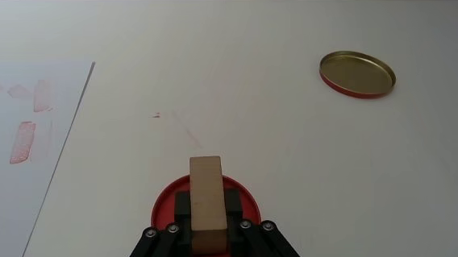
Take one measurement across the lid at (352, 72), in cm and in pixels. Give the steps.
Physical size ~ 6.5 cm
Edges: (320, 62), (392, 86)
Apparent size = sqrt((392 - 320)**2 + (86 - 62)**2) = 76 px
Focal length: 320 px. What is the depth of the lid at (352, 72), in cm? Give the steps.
Depth = focal length * physical size / apparent size = 320 * 6.5 / 76 = 27.4 cm
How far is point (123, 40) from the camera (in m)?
0.32
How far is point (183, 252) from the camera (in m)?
0.15
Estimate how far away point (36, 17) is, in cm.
34.5
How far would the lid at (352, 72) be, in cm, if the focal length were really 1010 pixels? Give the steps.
Depth = focal length * physical size / apparent size = 1010 * 6.5 / 76 = 86.4 cm
